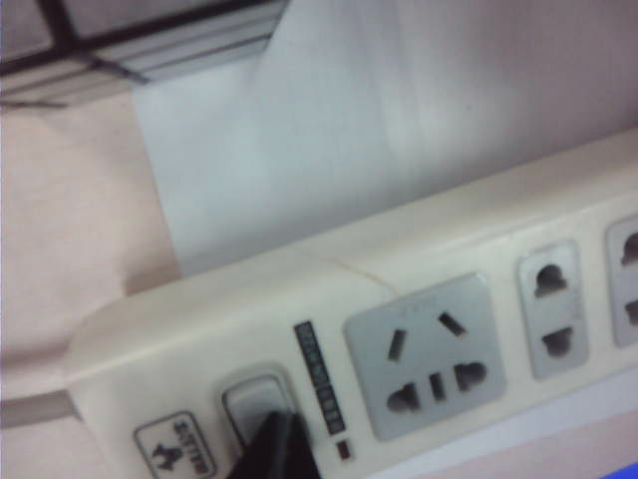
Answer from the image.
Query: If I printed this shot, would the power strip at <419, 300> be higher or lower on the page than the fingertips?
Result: Higher
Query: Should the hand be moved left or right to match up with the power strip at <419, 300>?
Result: Right
